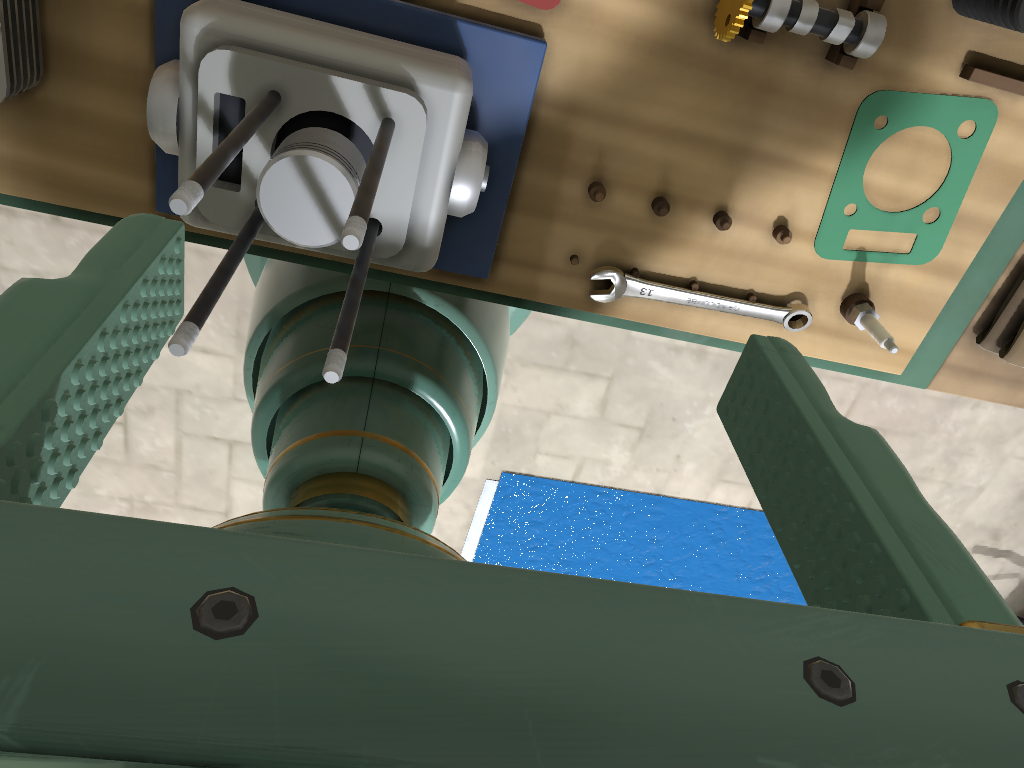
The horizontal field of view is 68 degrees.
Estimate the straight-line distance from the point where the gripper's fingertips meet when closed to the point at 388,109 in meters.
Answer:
0.291

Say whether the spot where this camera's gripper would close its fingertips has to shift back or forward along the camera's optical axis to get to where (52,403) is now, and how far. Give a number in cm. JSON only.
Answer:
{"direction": "back", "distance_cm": 6.0}

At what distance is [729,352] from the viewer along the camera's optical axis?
156.6cm

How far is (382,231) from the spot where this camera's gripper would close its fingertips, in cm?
30.7

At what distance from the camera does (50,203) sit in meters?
0.517

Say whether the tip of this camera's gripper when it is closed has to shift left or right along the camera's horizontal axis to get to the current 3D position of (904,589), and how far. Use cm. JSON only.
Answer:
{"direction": "right", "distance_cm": 5.9}

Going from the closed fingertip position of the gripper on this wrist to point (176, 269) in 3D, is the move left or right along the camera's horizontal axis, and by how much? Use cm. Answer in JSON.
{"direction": "left", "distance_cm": 5.3}

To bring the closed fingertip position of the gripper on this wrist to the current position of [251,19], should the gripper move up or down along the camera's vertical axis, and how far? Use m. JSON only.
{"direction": "up", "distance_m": 0.177}

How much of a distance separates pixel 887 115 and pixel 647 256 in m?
0.177

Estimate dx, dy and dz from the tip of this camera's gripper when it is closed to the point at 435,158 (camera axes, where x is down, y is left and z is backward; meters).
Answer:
(-0.116, 0.036, -0.279)

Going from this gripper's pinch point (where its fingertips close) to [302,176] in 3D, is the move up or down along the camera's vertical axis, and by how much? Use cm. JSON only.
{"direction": "up", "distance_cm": 8.8}

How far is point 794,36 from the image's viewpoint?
46.9 cm

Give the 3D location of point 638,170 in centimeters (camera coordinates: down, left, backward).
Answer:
(-14.4, -8.5, -51.1)

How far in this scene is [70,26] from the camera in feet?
1.463

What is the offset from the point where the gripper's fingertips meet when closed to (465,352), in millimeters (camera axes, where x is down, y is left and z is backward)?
(-25, 48, -743)

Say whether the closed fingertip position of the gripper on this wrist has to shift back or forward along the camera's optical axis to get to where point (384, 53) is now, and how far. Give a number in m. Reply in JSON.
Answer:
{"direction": "forward", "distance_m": 0.254}

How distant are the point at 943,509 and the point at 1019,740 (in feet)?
6.778

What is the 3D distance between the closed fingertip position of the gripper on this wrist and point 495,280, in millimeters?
404

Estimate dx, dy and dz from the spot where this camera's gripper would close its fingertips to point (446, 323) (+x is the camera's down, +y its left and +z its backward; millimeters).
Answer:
(-59, 69, -737)

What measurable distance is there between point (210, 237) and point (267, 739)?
540 millimetres
